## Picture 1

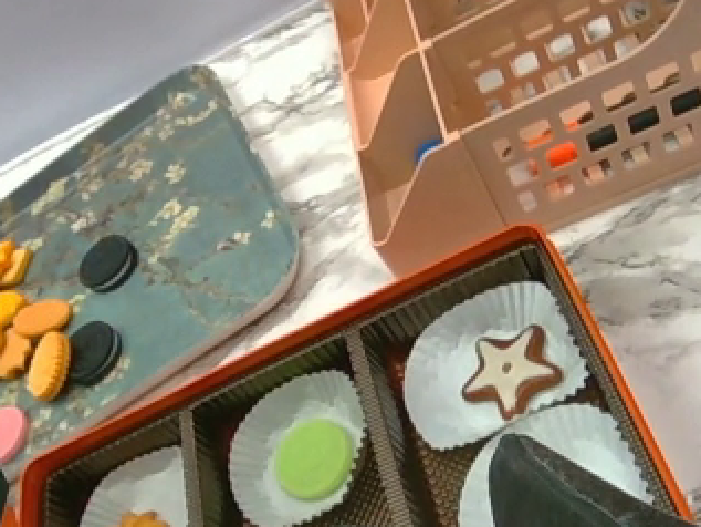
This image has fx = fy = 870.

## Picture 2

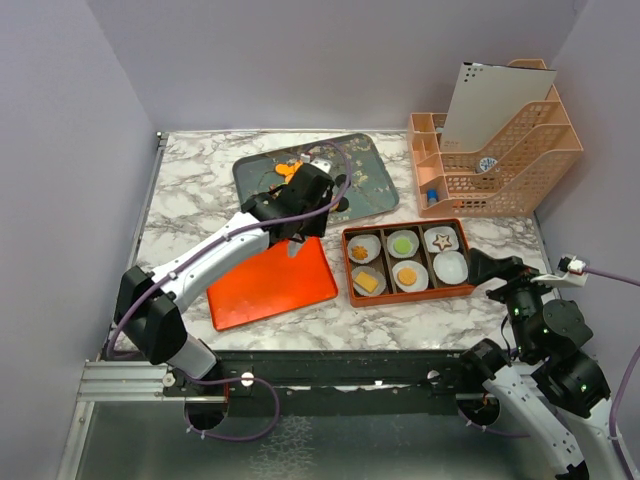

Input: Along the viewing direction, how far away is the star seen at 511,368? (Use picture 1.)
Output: About 17.0 inches.
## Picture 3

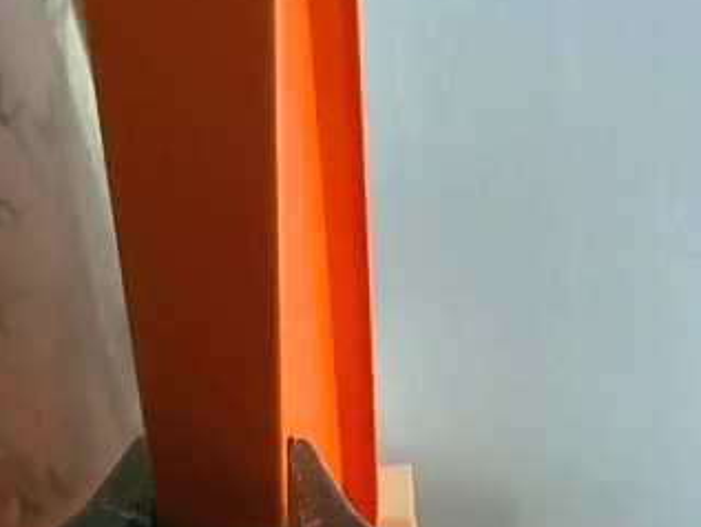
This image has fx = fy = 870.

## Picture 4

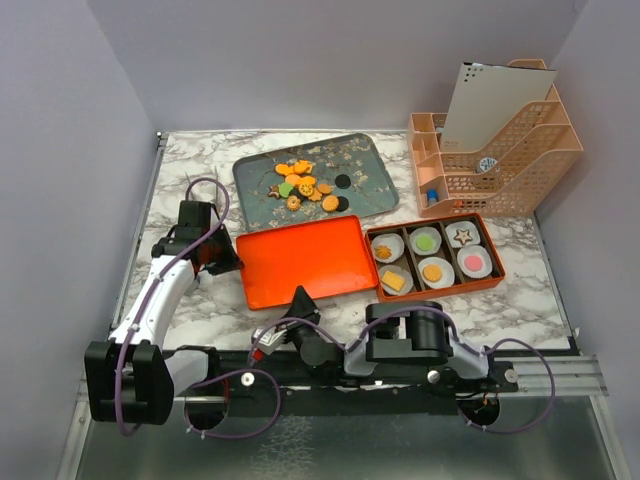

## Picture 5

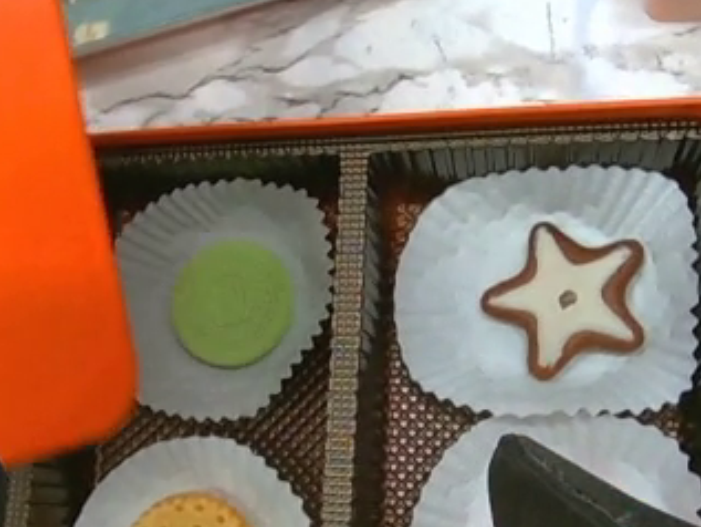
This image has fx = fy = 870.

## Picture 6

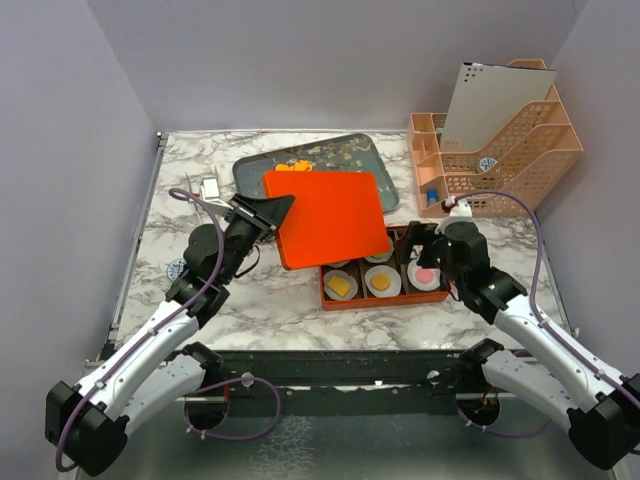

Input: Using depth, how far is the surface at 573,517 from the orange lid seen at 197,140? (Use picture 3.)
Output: About 31.7 inches.
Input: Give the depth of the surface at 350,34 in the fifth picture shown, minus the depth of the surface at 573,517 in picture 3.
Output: -18.8 inches.
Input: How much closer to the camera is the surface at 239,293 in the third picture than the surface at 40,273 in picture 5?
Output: 4.1 inches.
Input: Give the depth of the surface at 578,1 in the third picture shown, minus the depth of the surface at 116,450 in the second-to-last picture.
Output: 15.2 inches.
